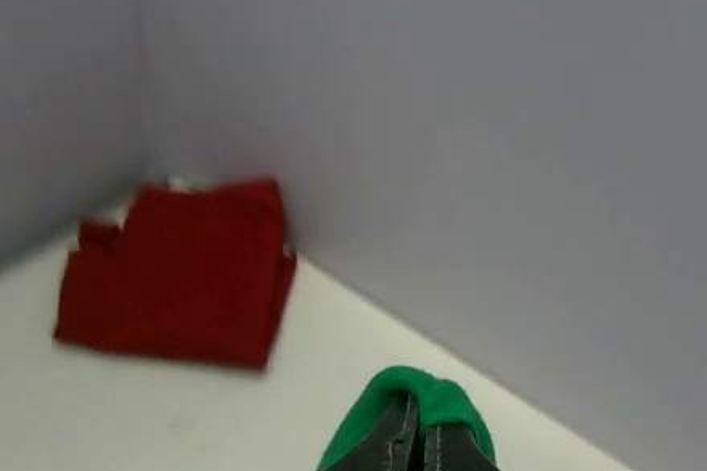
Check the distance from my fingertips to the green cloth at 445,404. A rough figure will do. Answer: approximately 2 centimetres
